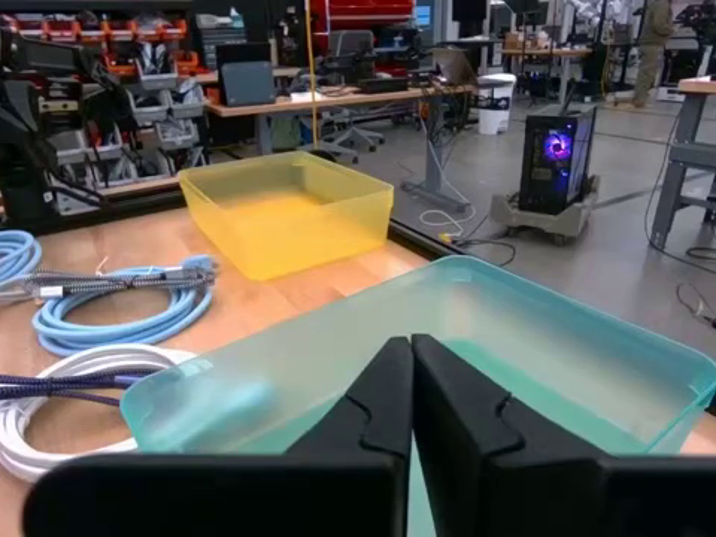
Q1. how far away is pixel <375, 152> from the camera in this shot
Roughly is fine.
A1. It's roughly 15 feet from the lens.

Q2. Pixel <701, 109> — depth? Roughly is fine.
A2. Around 7 feet.

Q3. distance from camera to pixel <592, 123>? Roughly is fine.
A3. About 8 feet.

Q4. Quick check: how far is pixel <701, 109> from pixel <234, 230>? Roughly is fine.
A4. That's roughly 8 feet.

